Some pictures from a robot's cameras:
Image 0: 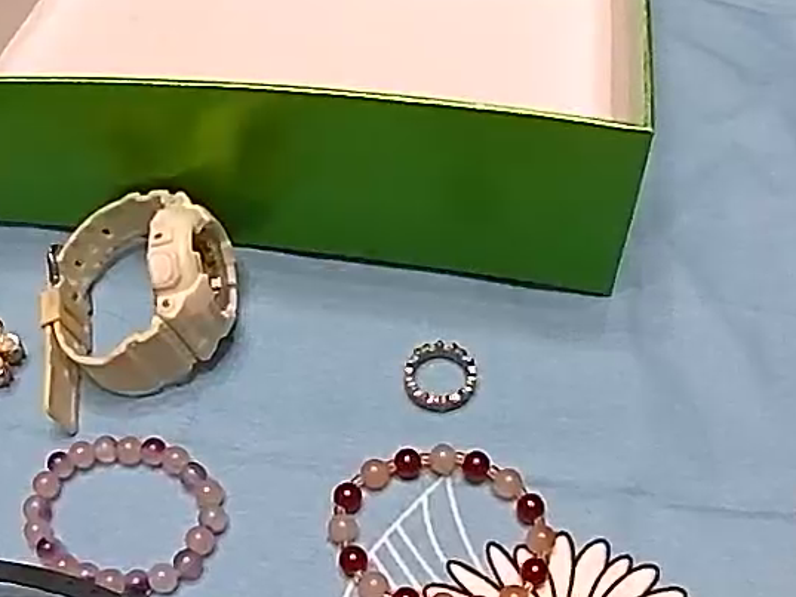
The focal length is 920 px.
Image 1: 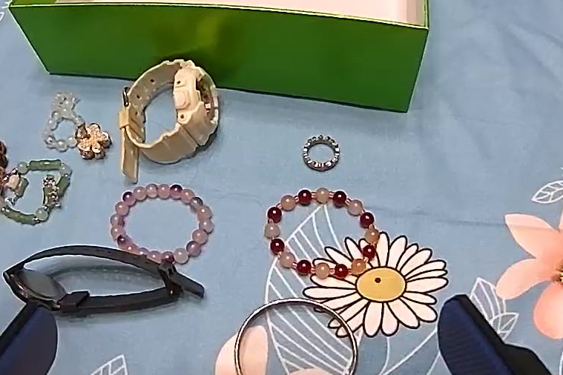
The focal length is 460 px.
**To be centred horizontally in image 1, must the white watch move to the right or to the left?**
Right

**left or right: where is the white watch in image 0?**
Left

